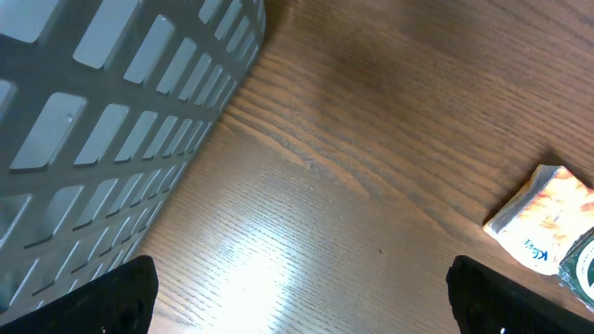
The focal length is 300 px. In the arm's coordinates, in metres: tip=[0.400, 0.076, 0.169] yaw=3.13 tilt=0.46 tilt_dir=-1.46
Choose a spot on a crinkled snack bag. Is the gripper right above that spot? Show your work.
Crinkled snack bag: at (545, 218)
Where the gripper would land: (309, 204)
Error right in the picture: about 0.185 m
Error up in the picture: about -0.004 m
Picture right, in the arm's axes = (cos(yaw), sin(yaw)) = (cos(3.13), sin(3.13)) = (-1.000, 0.012)
Picture up, in the arm's axes = (-sin(yaw), cos(yaw)) = (-0.012, -1.000)
Move = error right * picture right + error up * picture up = 0.185 * (-1.000, 0.012) + (-0.004) * (-0.012, -1.000) = (-0.185, 0.006) m
Target = tip + move = (0.400, 0.076) + (-0.185, 0.006) = (0.215, 0.082) m
Distance to move = sqrt((-0.185)^2 + 0.006^2) = 0.185 m
Lined up (within 0.02 m)? 0.185 >= 0.02, so no
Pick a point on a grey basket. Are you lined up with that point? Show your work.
Grey basket: at (124, 70)
Where the gripper would land: (309, 204)
Error right in the picture: about -0.068 m
Error up in the picture: about 0.070 m
Picture right, in the arm's axes = (cos(yaw), sin(yaw)) = (cos(3.13), sin(3.13)) = (-1.000, 0.012)
Picture up, in the arm's axes = (-sin(yaw), cos(yaw)) = (-0.012, -1.000)
Move = error right * picture right + error up * picture up = -0.068 * (-1.000, 0.012) + 0.070 * (-0.012, -1.000) = (0.067, -0.071) m
Target = tip + move = (0.400, 0.076) + (0.067, -0.071) = (0.467, 0.005) m
Distance to move = sqrt(0.067^2 + (-0.071)^2) = 0.098 m
Lined up (within 0.02 m)? 0.098 >= 0.02, so no
